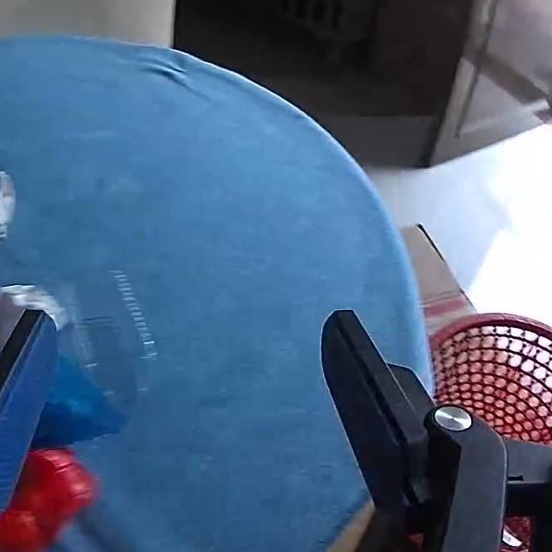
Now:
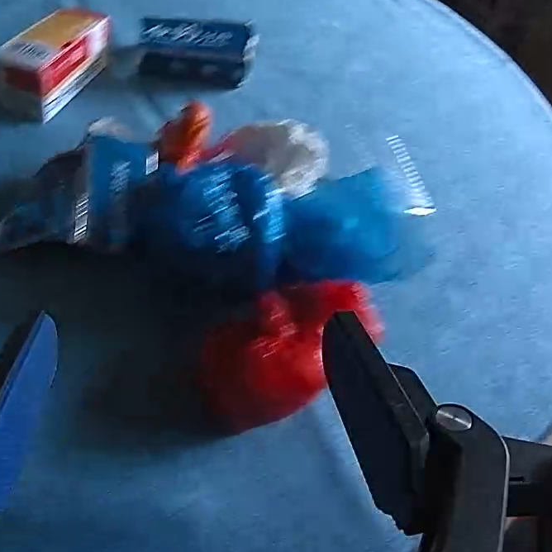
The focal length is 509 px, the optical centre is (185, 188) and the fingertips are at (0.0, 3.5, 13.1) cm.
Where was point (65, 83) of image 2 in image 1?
out of view
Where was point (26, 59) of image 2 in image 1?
out of view
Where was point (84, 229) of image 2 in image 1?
out of view
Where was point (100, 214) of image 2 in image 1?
out of view
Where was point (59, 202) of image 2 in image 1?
out of view
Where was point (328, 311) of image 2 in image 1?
[40, 479]
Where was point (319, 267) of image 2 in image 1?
[40, 431]
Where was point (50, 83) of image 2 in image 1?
out of view
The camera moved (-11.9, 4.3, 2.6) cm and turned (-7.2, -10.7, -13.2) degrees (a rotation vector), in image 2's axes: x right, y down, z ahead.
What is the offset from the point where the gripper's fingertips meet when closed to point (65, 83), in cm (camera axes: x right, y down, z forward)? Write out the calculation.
Same point in image 1: out of view, so can't triangulate
Depth ≈ 35.2 cm
Right of the camera ≈ -8.6 cm
Down from the camera ≈ -7.6 cm
From the fingertips = (right, down, depth) - fingertips = (-8.6, -7.6, 35.2) - (0.0, 3.5, 13.1) = (-8.6, -11.1, 22.1) cm
If I closed now, would that point be between the fingertips? no
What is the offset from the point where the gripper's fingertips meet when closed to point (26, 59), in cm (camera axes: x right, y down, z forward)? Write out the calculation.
Same point in image 1: out of view, so can't triangulate
Depth ≈ 32.2 cm
Right of the camera ≈ -10.7 cm
Down from the camera ≈ -8.7 cm
From the fingertips = (right, down, depth) - fingertips = (-10.7, -8.7, 32.2) - (0.0, 3.5, 13.1) = (-10.7, -12.2, 19.1) cm
If I closed now, would that point be between the fingertips? no
